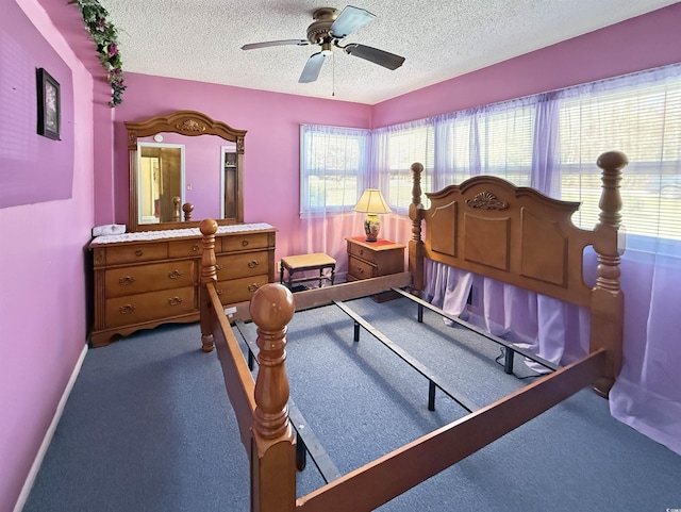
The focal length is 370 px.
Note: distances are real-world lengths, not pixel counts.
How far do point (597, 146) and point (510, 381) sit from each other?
167cm

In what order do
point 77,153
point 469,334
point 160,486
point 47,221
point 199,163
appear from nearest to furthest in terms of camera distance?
1. point 160,486
2. point 47,221
3. point 77,153
4. point 469,334
5. point 199,163

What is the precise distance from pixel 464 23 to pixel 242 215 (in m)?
2.77

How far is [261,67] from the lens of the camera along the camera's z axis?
10.9ft

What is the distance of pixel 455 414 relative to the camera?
2123mm

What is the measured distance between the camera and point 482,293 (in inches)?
132

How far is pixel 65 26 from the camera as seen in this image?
82.0 inches

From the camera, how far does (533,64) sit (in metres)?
2.86

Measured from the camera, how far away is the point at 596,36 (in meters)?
2.44

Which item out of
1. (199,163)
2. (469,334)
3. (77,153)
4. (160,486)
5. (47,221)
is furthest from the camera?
(199,163)

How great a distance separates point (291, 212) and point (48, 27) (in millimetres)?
2793

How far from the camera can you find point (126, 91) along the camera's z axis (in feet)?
11.3

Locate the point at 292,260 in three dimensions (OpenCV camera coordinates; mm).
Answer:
(-564, 50, 4258)

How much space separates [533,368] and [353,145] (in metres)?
3.29

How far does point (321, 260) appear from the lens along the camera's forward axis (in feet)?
14.1

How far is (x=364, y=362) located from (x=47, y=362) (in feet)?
6.29

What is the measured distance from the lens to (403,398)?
2.28 metres

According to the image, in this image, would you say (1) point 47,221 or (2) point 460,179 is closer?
(1) point 47,221

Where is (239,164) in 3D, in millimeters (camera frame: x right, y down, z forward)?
(-1108, -1008, 4027)

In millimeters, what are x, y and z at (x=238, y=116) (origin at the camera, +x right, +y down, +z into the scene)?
(-1115, -1530, 4012)

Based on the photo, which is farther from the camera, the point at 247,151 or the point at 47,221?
the point at 247,151

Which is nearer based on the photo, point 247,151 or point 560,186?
point 560,186

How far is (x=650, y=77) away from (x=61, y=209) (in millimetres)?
3578
